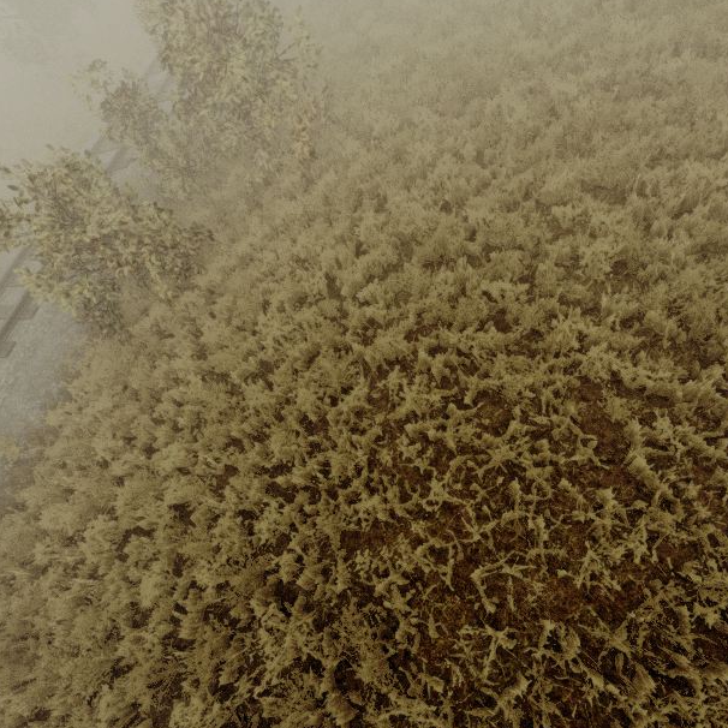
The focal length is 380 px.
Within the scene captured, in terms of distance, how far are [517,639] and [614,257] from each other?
5275mm

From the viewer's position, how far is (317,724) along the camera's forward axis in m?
4.27

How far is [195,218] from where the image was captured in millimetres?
9080

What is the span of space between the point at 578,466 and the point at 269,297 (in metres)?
5.83

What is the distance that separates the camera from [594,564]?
4.06 m

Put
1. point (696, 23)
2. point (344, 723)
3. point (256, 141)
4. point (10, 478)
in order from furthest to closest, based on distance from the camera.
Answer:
point (256, 141) → point (10, 478) → point (696, 23) → point (344, 723)

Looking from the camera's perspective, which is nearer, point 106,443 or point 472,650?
point 472,650

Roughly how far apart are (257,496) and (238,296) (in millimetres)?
4208

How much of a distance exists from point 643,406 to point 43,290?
9.54 meters

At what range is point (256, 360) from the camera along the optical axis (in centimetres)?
697

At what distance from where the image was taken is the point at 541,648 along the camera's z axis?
390cm

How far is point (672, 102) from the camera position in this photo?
20.9 ft

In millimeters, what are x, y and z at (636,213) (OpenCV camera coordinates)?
(4123, -2283, 5912)

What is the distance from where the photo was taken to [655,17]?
7.48 metres

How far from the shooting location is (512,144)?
275 inches

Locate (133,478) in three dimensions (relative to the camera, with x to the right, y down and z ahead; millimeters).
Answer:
(-3765, 1879, 6218)

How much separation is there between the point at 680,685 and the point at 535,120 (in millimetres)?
8120

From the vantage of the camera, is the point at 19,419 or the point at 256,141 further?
the point at 256,141

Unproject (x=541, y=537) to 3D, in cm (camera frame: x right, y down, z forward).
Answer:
(202, 199, 438)

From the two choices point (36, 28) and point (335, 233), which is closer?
point (335, 233)

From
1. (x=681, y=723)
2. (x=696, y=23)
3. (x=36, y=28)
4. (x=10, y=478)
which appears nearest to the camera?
(x=681, y=723)

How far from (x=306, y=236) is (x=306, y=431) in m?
3.88

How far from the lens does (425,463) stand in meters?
5.24
